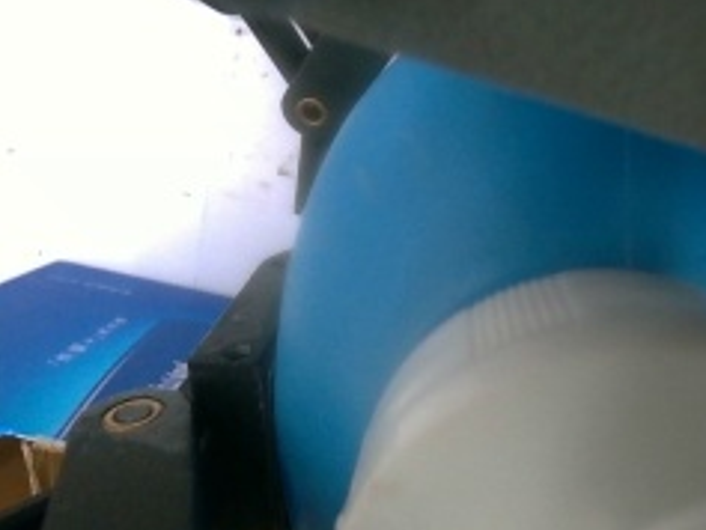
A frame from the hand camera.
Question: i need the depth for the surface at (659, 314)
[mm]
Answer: Roughly 62 millimeters from the viewpoint.

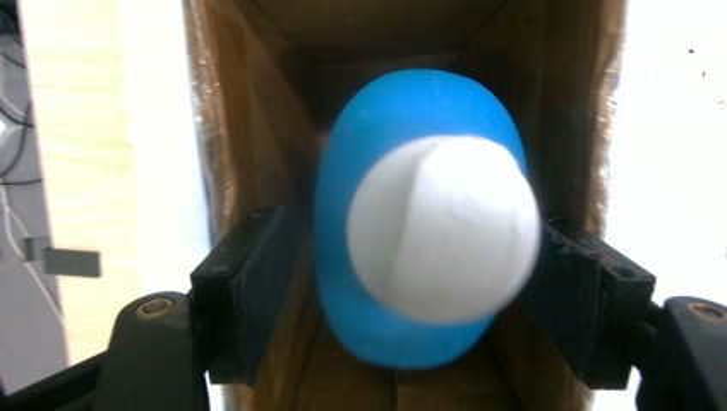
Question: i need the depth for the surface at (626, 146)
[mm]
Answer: Roughly 245 millimeters from the viewpoint.

